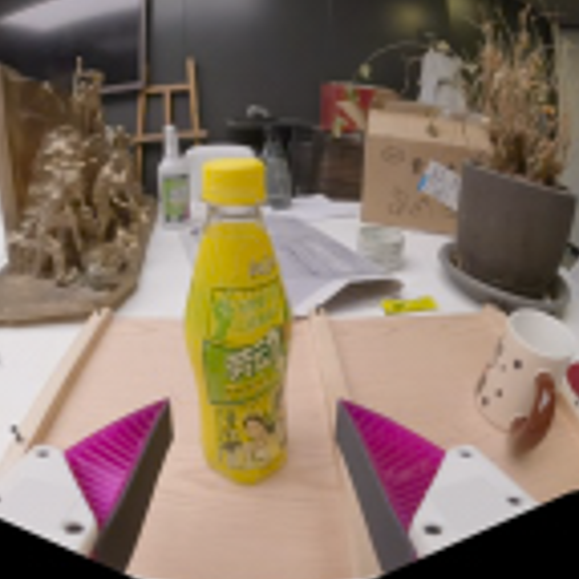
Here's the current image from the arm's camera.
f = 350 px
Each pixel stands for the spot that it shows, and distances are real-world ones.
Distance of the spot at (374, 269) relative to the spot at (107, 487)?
Approx. 510 millimetres

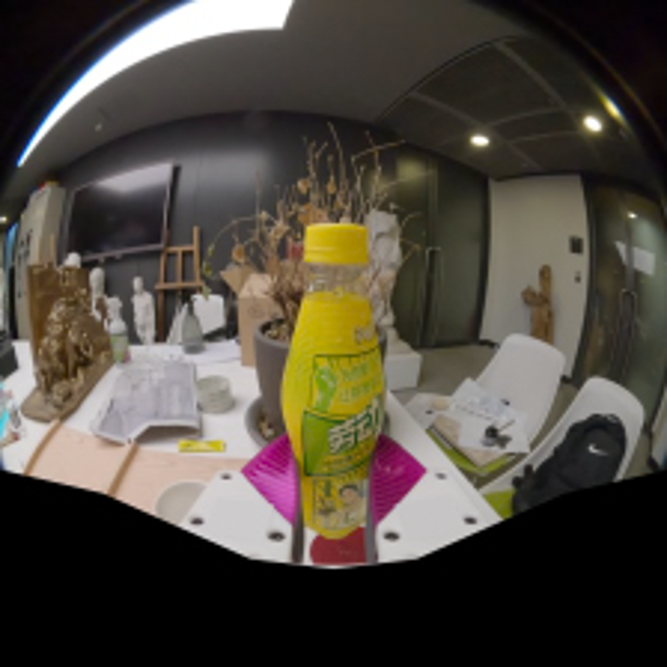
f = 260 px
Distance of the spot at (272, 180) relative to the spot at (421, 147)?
Approx. 1956 millimetres

